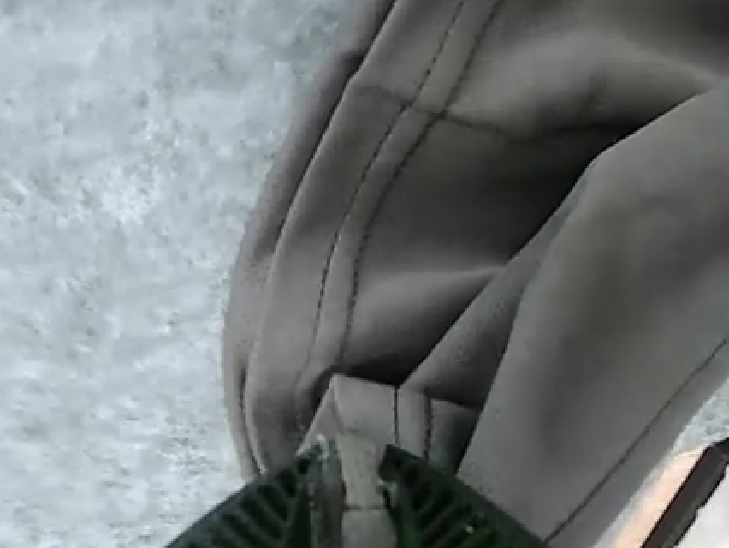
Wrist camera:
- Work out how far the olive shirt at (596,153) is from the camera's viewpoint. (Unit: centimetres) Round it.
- 15 centimetres.
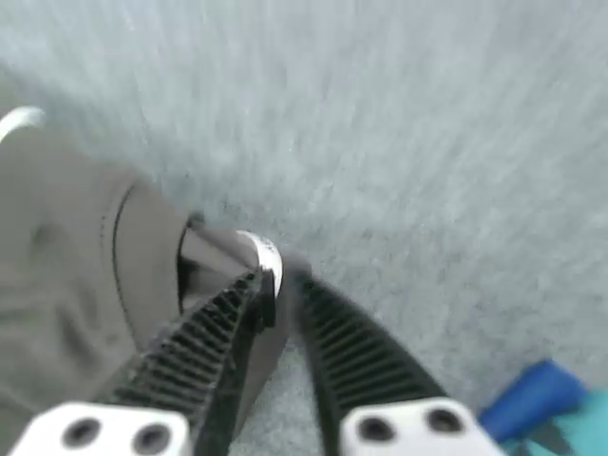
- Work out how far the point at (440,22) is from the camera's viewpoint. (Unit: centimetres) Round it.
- 20 centimetres.
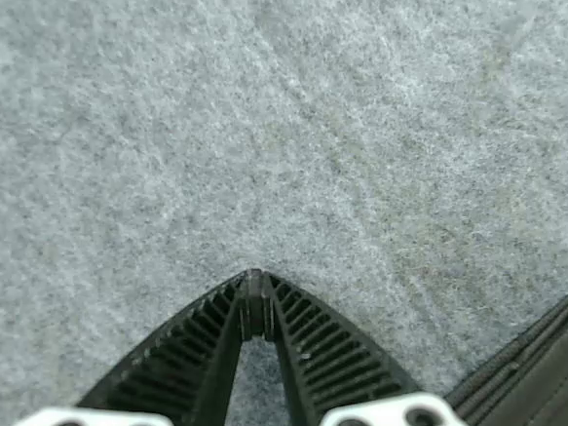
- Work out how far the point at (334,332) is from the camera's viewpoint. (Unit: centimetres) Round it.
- 10 centimetres.
